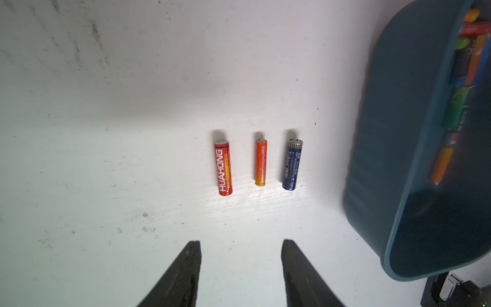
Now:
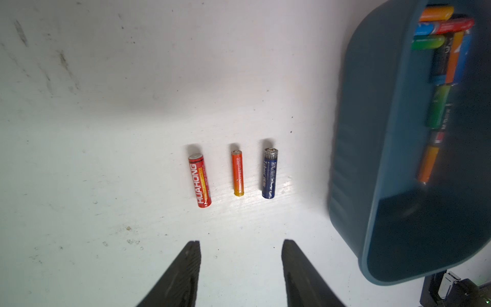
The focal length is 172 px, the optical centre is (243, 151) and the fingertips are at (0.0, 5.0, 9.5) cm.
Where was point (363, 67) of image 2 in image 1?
[397, 60]
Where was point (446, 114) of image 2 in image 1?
[463, 116]
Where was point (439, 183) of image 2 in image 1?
[452, 183]
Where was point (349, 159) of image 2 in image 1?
[375, 152]
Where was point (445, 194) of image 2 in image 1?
[457, 194]
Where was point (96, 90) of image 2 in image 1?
[126, 65]
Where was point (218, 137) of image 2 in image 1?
[244, 124]
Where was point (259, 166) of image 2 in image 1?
[282, 157]
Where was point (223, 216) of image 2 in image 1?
[241, 207]
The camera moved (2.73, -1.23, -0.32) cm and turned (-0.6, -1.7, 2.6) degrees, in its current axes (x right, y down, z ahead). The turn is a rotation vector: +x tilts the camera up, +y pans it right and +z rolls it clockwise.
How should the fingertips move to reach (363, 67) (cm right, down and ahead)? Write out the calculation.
Match in image 1: (397, 60)
Lens distortion: small
With the camera's turn undone = (397, 60) rotated by (0.6, 1.7, -2.6) degrees = (403, 48)
Disparity in x = 403 − 363 = 40 px
Pixels from centre = 403 − 243 = 160 px
Depth = (focal length × move right − pixels from centre × move ahead) / disparity = (172 × 2.73 − 160 × (-0.32)) / 40 = (469.56 − (-51.2)) / 40 = 520.76 / 40 = 13.0 cm
Right of the camera ≈ 9.1 cm
Down from the camera ≈ -6.0 cm
Offset = (right, down, depth) − fingertips = (9.1, -6.0, 13.0) − (0.0, 5.0, 9.5) = (9.1, -11.0, 3.5) cm
Between the fingers? no
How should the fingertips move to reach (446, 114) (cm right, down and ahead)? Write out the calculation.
Match in image 1: (463, 116)
Lens distortion: small
With the camera's turn undone = (463, 116) rotated by (0.6, 1.7, -2.6) degrees = (476, 102)
Disparity in x = 476 − 446 = 30 px
Pixels from centre = 476 − 243 = 233 px
Depth = (focal length × move right − pixels from centre × move ahead) / disparity = (172 × 2.73 − 233 × (-0.32)) / 30 = (469.56 − (-74.56)) / 30 = 544.12 / 30 = 18.1 cm
Right of the camera ≈ 21.5 cm
Down from the camera ≈ -3.7 cm
Offset = (right, down, depth) − fingertips = (21.5, -3.7, 18.1) − (0.0, 5.0, 9.5) = (21.5, -8.7, 8.6) cm
Between the fingers? no
